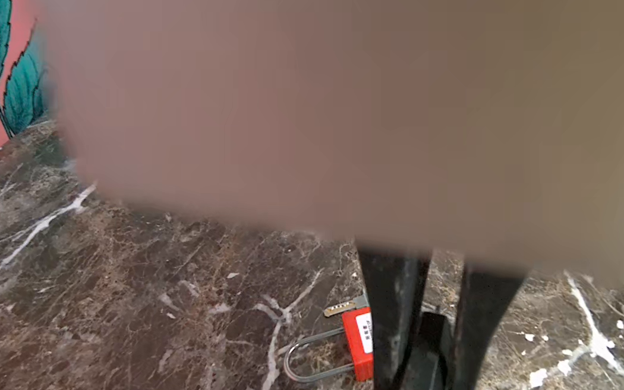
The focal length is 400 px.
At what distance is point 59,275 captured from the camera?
36.4 cm

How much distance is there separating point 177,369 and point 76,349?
75 mm

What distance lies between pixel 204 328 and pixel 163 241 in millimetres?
107

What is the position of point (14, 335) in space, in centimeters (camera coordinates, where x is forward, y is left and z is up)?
(32.2, 20.2, -9.5)

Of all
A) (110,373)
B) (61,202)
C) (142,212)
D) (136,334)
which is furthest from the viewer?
(61,202)

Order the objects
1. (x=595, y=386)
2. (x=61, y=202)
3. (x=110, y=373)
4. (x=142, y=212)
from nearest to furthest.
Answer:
1. (x=595, y=386)
2. (x=110, y=373)
3. (x=142, y=212)
4. (x=61, y=202)

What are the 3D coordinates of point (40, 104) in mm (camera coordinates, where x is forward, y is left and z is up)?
(655, 357, 108)

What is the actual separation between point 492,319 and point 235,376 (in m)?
0.217

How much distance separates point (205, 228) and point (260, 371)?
0.510 feet

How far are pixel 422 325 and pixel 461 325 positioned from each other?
0.53 inches

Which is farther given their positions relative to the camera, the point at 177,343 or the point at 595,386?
the point at 177,343

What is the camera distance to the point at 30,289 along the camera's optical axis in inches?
14.00

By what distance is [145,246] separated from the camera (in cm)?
37.6

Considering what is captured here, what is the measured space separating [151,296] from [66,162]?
242 mm

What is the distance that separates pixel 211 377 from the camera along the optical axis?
0.871ft

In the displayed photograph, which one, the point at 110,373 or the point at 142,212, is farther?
the point at 142,212

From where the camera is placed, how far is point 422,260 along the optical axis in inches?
3.42

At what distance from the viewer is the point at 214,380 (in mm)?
264

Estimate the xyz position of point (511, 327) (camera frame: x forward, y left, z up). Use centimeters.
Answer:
(24.8, -13.8, -8.6)

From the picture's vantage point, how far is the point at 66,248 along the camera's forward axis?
389mm

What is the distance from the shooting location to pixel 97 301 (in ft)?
1.099

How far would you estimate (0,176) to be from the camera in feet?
1.621

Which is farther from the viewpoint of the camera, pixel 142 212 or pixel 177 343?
pixel 142 212
